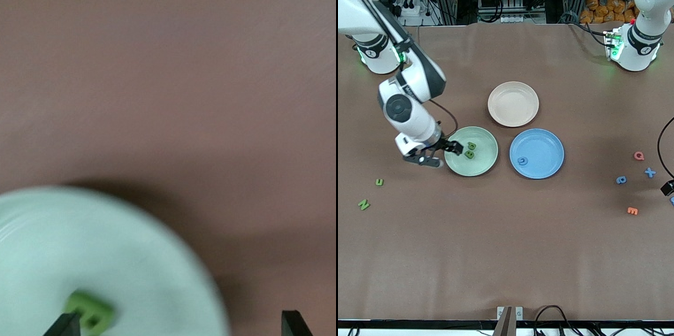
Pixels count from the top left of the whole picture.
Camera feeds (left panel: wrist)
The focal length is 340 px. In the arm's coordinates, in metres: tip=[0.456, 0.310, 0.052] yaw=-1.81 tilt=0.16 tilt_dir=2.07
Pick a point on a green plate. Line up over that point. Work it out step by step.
Green plate: pixel (25, 244)
Where the gripper would land: (195, 271)
Gap right in the picture ≈ -0.111 m
Gap up in the picture ≈ 0.014 m
Picture right, in the arm's axes = (cos(yaw), sin(yaw)) = (cos(-1.81), sin(-1.81)) = (-0.237, -0.972)
Picture up, in the arm's axes = (-sin(yaw), cos(yaw)) = (0.972, -0.237)
Move = gap right × picture right + gap up × picture up = -0.111 × (-0.237, -0.972) + 0.014 × (0.972, -0.237) = (0.040, 0.105) m
Goal = tip + move = (0.456, 0.310) + (0.040, 0.105) = (0.496, 0.415) m
Length of the move = √(0.040² + 0.105²) = 0.112 m
Lined up already (within 0.02 m)? 0.112 ≥ 0.02, so no
